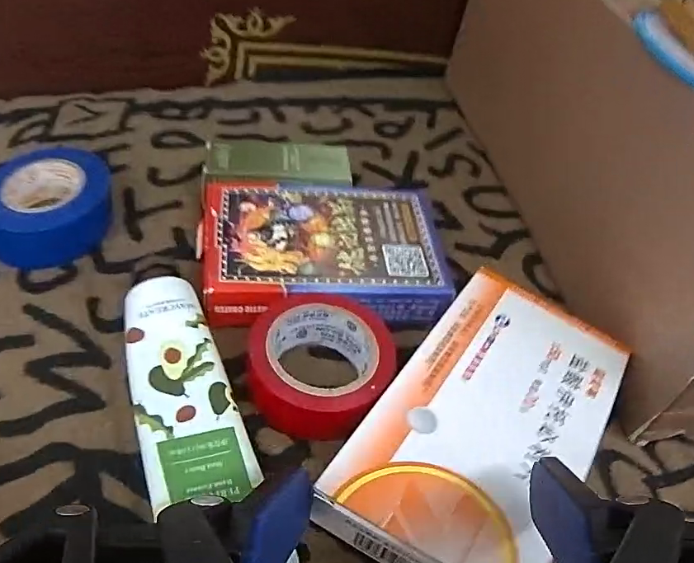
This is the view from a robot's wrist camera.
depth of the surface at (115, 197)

Roughly 25.4 centimeters.

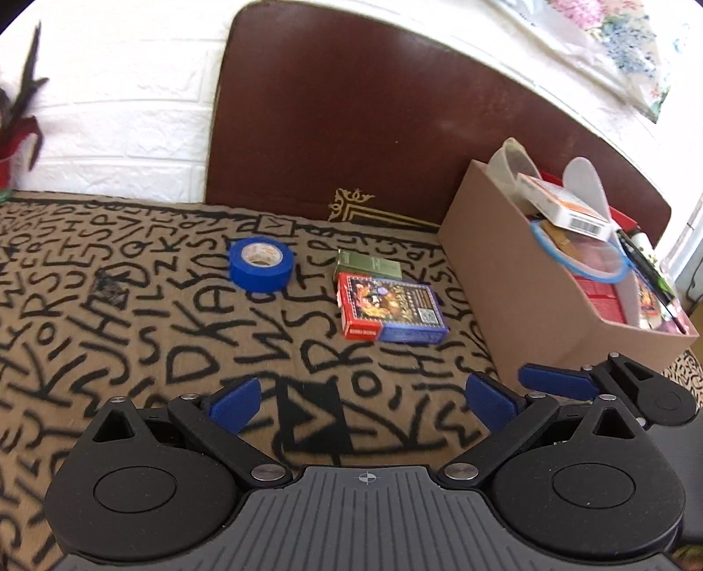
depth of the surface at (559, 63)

Roughly 30.4 centimeters.

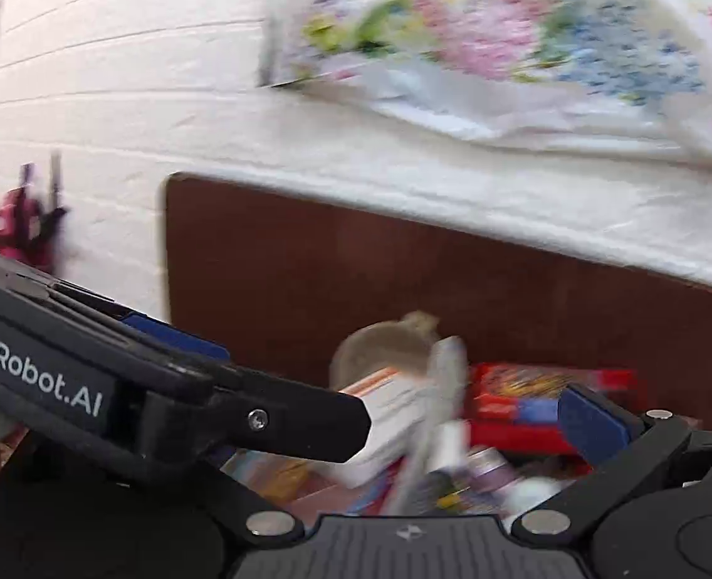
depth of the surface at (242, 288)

Roughly 49.0 centimeters.

